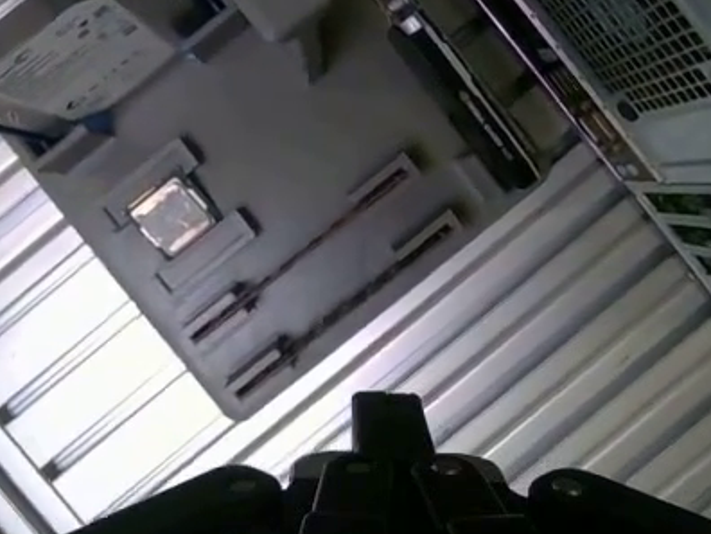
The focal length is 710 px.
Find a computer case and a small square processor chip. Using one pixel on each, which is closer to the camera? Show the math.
Computer case: pixel (625, 26), depth: about 25.8 cm
Small square processor chip: pixel (173, 214), depth: about 36.3 cm
Comparison: 25.8 < 36.3
Closer: computer case
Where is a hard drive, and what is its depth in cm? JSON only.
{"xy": [52, 53], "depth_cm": 27.1}
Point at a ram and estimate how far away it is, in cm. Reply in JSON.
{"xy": [322, 238], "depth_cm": 36.9}
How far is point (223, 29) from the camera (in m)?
0.344
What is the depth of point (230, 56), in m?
0.369
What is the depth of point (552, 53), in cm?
33.0
